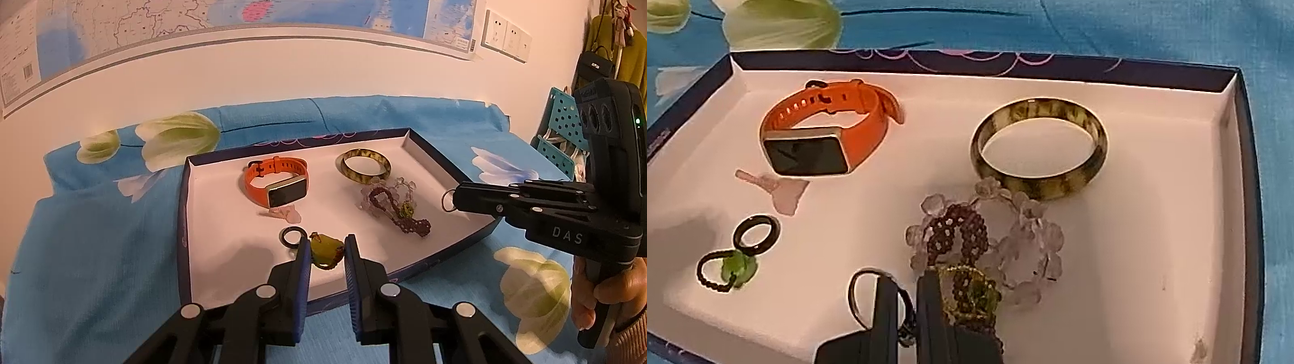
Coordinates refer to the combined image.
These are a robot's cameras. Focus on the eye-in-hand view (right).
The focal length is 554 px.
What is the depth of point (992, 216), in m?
0.211
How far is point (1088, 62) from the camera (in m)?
0.245
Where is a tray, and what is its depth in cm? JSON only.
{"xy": [1242, 217], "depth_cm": 17.3}
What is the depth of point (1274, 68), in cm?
25.4
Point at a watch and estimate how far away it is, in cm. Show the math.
Pixel: (823, 131)
Edges: (759, 132), (889, 125)
Apparent size = √((889 − 759)² + (132 − 125)²) = 130 px
Physical size ≈ 6.5 cm
Distance from the camera = focal length × physical size / apparent size = 554 × 6.5 / 130 = 27.7 cm
